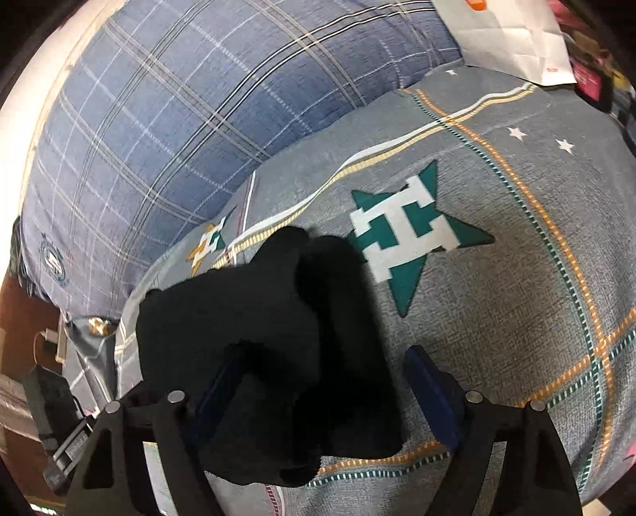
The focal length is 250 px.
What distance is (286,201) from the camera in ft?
0.728

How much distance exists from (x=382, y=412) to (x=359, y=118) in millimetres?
276

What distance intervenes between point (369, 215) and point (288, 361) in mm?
107

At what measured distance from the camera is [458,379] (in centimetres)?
10.0

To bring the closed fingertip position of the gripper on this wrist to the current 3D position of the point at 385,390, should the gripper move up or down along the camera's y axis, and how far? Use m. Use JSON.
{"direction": "down", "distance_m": 0.021}

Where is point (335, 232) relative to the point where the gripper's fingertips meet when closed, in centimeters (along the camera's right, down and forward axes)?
(0.9, -6.9, 4.0)

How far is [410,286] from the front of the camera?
13.1 cm

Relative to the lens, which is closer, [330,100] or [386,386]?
[386,386]

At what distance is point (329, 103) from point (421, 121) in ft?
0.472

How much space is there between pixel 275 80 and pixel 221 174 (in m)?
0.154

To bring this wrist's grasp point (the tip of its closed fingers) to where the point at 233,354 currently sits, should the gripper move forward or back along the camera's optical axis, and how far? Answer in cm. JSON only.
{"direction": "back", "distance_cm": 2.8}

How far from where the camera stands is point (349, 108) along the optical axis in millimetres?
266

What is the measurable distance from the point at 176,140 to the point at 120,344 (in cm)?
47.8

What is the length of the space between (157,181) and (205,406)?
356mm

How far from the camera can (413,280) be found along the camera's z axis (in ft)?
0.430

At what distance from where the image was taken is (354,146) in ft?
0.652

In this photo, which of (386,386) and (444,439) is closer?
(444,439)

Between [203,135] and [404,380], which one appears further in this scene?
[203,135]

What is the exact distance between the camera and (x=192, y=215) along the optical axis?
347 millimetres

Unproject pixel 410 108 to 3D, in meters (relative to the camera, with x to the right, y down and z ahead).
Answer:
(0.087, -0.167, 0.186)

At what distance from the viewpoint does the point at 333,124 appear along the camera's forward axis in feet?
0.849

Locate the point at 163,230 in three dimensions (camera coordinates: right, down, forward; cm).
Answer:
(-27.1, -8.2, 35.0)

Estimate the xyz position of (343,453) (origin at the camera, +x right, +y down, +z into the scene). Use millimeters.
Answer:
(12, 92, 105)

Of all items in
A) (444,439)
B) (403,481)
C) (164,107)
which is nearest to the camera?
(444,439)

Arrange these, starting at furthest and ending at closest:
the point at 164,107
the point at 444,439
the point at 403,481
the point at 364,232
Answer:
the point at 164,107 > the point at 364,232 > the point at 403,481 > the point at 444,439

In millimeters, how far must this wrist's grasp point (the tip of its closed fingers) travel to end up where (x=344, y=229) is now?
81

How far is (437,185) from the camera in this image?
14.1 centimetres
